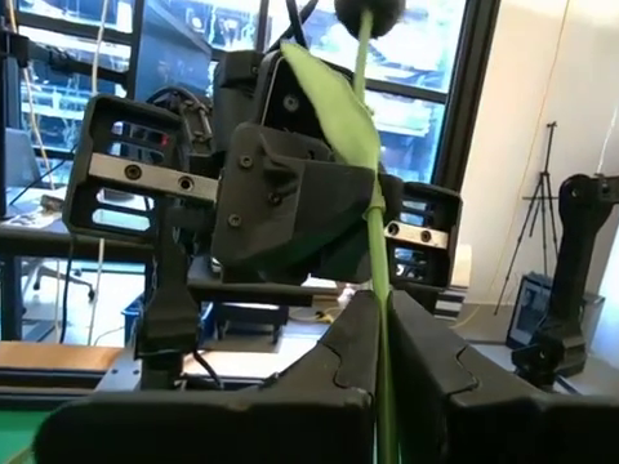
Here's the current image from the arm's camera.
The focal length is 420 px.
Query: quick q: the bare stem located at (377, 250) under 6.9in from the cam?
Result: yes
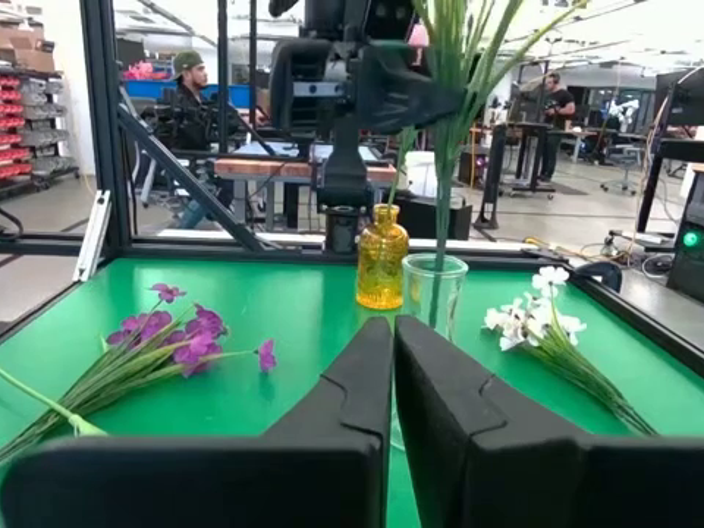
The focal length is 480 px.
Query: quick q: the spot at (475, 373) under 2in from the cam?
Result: no
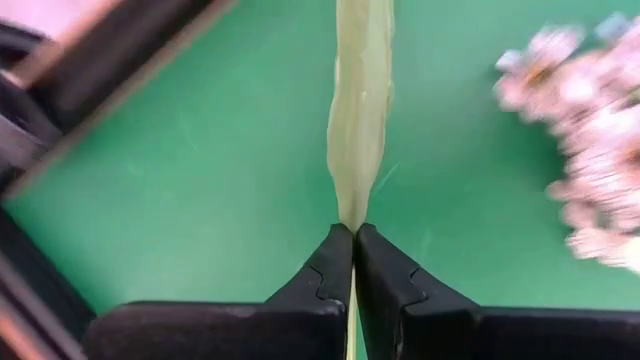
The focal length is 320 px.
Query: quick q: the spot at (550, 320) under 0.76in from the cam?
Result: no
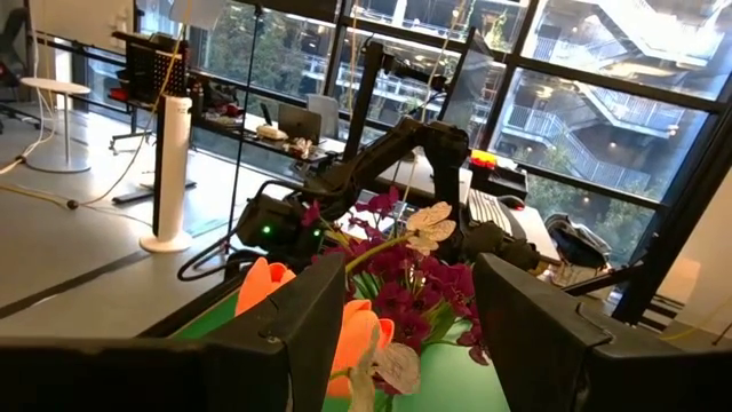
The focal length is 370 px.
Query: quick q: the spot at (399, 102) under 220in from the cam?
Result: yes
